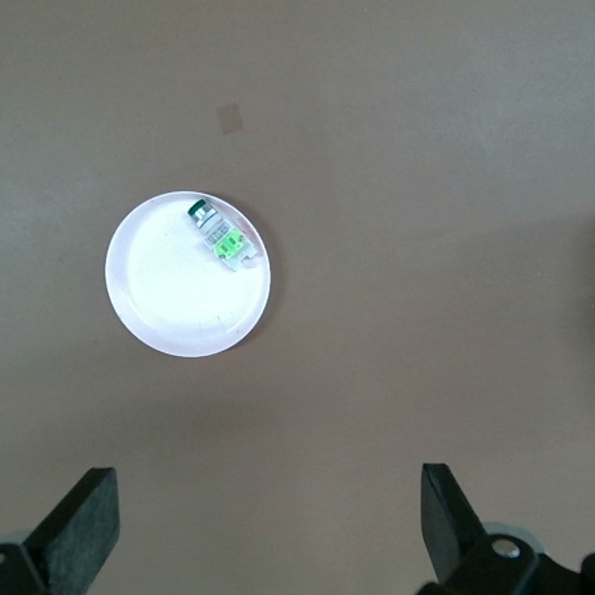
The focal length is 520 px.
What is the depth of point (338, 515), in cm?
61.8
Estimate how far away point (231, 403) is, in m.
0.605
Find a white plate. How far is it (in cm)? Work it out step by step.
Position in the image: (182, 302)
Endpoints: (128, 215), (246, 332)
Size in the image = √((246 − 128)² + (332 − 215)²) = 166 px
True size ≈ 18.4 cm
Depth = focal length × true size / size in the image = 520 × 18.4 / 166 = 57.6 cm
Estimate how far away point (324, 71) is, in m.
0.548
